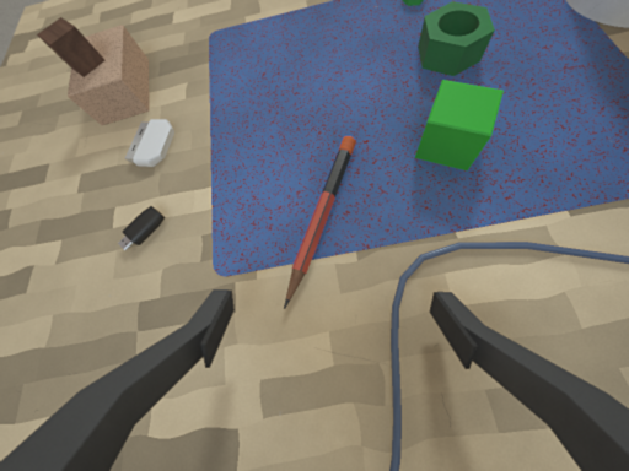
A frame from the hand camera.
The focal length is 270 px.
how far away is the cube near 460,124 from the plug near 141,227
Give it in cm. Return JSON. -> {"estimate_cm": 18.6}
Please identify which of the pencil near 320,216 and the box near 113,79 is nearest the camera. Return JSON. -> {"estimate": "pencil"}
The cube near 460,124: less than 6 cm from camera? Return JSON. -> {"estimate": false}
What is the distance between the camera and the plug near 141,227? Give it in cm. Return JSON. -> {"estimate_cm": 16.2}
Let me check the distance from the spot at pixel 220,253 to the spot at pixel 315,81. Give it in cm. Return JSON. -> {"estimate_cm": 14.2}
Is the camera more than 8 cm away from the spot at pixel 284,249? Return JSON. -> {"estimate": true}
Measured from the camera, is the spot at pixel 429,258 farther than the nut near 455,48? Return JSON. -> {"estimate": false}
